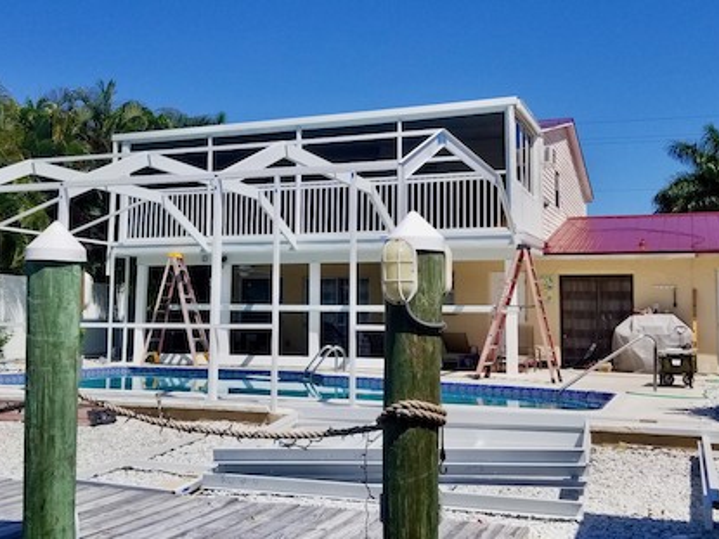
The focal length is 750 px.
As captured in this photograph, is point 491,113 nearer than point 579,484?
No

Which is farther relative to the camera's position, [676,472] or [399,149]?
[399,149]

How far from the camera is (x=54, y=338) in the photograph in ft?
10.6

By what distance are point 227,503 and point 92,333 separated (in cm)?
1526

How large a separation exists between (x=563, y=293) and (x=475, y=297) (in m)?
1.83

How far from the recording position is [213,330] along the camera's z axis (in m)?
8.42

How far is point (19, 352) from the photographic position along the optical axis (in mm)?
15967

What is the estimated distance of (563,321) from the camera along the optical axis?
16014 millimetres

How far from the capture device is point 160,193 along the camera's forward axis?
13059 mm

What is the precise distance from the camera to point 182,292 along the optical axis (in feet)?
50.2

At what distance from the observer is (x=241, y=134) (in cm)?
1657

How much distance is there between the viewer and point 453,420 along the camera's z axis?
786cm

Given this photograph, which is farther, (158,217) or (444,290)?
(158,217)

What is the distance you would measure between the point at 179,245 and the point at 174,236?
422 millimetres

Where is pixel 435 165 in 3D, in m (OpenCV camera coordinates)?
(1.70, -2.33, 16.98)

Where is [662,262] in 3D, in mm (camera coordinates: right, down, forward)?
(6055, -140, 15367)

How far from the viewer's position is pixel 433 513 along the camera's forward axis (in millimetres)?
2575

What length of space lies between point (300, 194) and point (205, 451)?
8.34 meters

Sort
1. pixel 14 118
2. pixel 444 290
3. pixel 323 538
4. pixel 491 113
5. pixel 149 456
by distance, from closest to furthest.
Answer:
pixel 444 290 < pixel 323 538 < pixel 149 456 < pixel 491 113 < pixel 14 118

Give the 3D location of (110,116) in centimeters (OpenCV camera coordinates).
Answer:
(-746, -456, 2223)

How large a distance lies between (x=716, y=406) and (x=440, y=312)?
817 cm

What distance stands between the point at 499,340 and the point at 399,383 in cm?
1197

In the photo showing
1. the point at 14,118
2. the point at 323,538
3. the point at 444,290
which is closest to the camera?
the point at 444,290
